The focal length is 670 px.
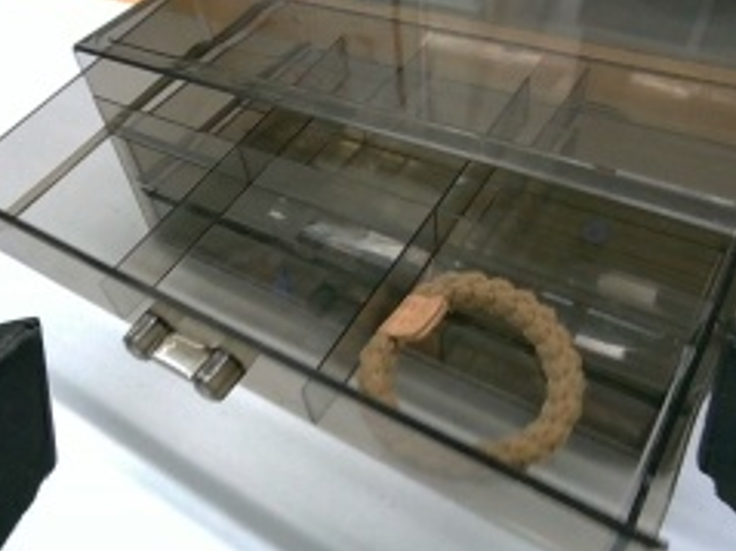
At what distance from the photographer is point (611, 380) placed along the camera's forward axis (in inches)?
8.43

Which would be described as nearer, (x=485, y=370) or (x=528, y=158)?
(x=528, y=158)

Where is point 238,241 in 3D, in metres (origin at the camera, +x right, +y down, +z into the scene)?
(-0.055, -0.014, 0.282)

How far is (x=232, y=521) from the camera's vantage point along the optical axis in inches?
8.76

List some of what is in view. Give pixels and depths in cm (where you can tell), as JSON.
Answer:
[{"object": "tan braided ring", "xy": [469, 364]}, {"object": "open drawer", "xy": [278, 275], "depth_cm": 28.4}]

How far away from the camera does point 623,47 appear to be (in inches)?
9.23

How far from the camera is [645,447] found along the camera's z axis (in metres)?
0.226

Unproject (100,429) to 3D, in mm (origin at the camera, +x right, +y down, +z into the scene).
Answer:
(-104, 60, 250)

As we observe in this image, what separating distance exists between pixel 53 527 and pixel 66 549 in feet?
0.033

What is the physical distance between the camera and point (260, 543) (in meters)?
0.217

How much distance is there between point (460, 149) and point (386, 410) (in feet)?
0.248

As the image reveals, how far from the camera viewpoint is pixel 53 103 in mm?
231

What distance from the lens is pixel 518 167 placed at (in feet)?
0.564

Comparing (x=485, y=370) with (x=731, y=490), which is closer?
(x=731, y=490)

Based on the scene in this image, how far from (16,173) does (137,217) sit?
0.285 ft

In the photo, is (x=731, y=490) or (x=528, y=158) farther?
(x=528, y=158)

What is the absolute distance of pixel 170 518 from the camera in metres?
0.224

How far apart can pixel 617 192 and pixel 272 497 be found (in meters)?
0.148
